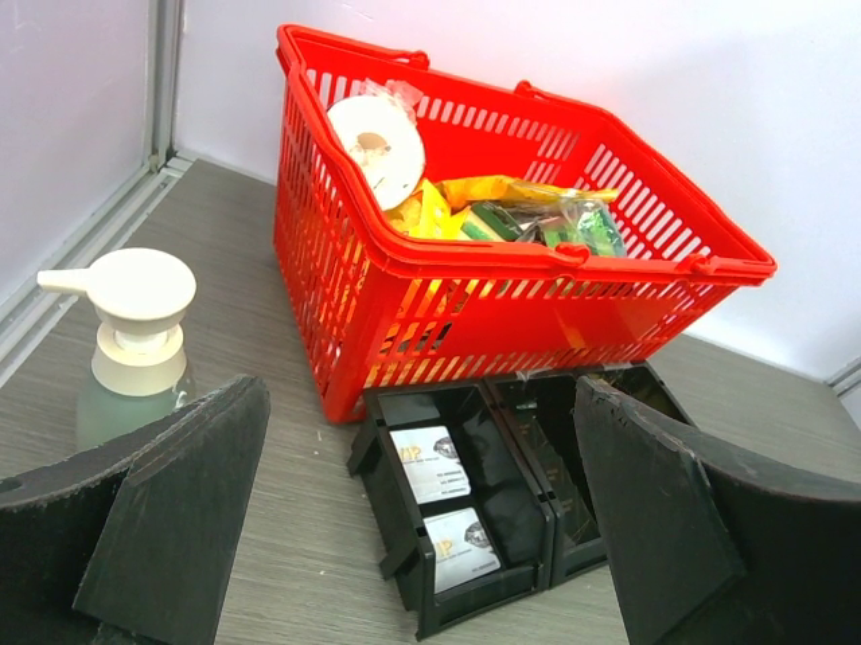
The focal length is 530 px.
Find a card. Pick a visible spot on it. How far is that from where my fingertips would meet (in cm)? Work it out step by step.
Where the fingertips would meet: pixel (419, 390), depth ~ 14.9 cm
Card: pixel (437, 477), depth ~ 46.2 cm
Forward = object depth - fingertip depth = 46.2 - 14.9 = 31.3 cm
Right of the fingertips ~ 0.9 cm
Down from the fingertips ~ 11.5 cm
Total distance = sqrt(forward**2 + right**2 + down**2) = sqrt(31.3**2 + 0.9**2 + 11.5**2) = 33.4 cm
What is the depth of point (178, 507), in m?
0.095
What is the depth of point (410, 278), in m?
0.332
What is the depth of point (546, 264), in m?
0.354
